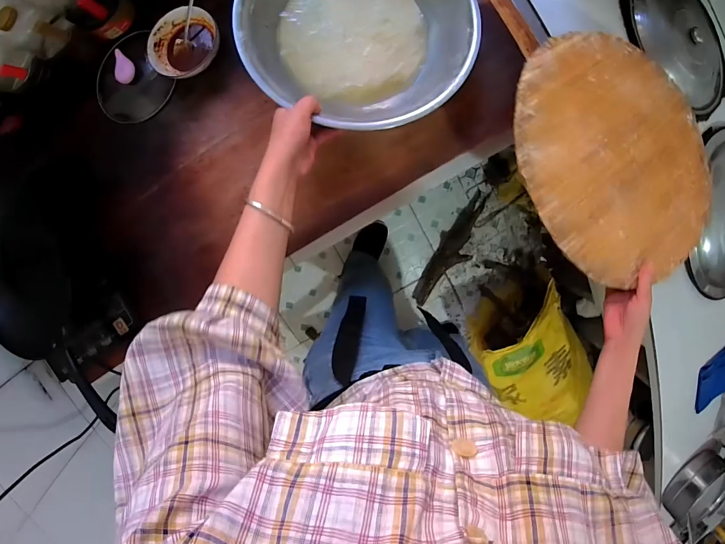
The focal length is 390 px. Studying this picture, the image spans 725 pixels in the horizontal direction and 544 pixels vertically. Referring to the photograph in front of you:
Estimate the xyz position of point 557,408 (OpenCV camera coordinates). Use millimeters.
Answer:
(759, 541, 1339)

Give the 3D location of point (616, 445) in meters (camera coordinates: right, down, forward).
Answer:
(0.326, 0.230, 0.395)

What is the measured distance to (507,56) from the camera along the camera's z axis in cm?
55.1

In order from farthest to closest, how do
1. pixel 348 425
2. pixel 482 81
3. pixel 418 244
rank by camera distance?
pixel 418 244
pixel 482 81
pixel 348 425

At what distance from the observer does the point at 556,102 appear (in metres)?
0.438

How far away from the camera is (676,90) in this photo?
448mm

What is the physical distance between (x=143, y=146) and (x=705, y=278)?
3.884 feet

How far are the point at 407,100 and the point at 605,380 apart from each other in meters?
0.463

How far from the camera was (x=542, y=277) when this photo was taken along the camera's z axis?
1.451 m

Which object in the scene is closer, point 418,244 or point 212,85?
point 212,85

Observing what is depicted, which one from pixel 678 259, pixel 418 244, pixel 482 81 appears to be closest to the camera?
pixel 678 259

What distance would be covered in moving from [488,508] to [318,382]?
36.1 centimetres

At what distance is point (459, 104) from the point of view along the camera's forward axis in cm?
56.1

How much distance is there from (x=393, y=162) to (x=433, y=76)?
145 mm

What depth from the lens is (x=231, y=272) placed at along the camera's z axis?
37.4 cm

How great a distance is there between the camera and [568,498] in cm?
20.4

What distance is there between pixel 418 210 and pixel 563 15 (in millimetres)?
896

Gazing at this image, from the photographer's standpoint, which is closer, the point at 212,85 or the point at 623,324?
the point at 623,324

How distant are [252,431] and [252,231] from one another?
0.650ft

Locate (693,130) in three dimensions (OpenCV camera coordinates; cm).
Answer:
(55.6, -22.7, 45.0)

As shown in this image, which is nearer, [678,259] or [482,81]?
[678,259]

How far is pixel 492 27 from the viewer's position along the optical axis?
0.539m

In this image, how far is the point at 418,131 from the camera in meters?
0.564
